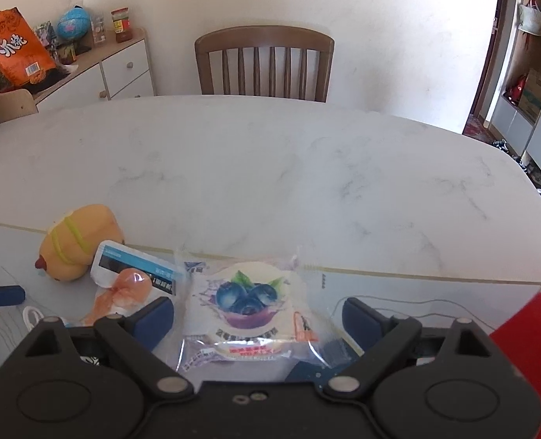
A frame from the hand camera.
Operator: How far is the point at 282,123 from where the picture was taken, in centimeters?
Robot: 36.7 cm
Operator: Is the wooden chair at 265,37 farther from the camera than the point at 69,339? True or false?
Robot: true
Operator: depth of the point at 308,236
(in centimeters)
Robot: 23.8 cm
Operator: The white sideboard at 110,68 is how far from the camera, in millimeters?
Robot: 732 mm
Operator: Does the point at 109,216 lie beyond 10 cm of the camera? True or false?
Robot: true
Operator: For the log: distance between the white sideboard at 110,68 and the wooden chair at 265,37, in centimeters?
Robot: 51.1 cm
